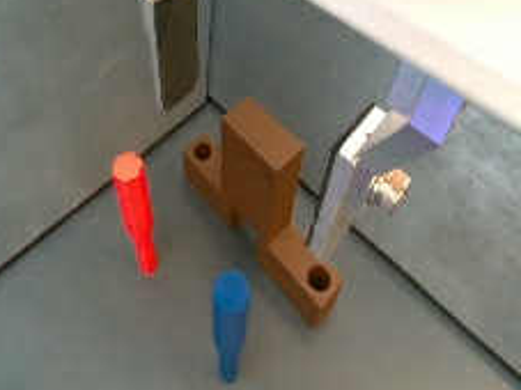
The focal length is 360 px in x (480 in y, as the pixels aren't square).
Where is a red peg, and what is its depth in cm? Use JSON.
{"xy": [136, 212], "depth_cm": 27.4}
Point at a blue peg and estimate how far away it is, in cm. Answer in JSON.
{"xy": [230, 322], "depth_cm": 21.4}
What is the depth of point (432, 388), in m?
0.285
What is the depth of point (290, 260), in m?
0.304
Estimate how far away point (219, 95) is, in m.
0.432
